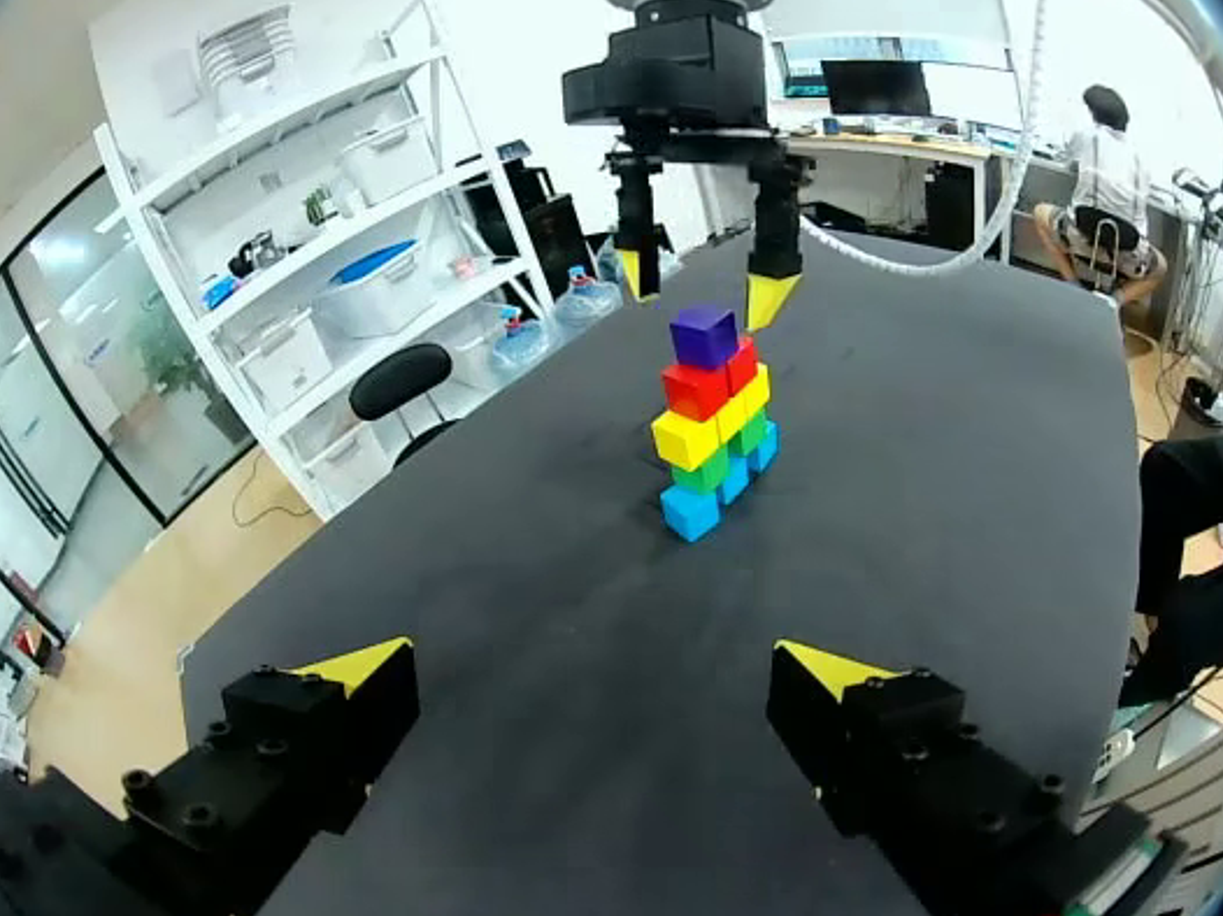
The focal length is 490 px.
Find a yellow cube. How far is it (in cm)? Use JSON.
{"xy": [684, 440], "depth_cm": 30.4}
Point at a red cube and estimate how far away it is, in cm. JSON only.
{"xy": [694, 389], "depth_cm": 29.2}
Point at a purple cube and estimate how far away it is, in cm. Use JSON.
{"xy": [703, 331], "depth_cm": 27.7}
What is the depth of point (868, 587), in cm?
27.7
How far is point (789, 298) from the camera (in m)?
0.580
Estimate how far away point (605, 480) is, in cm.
42.8
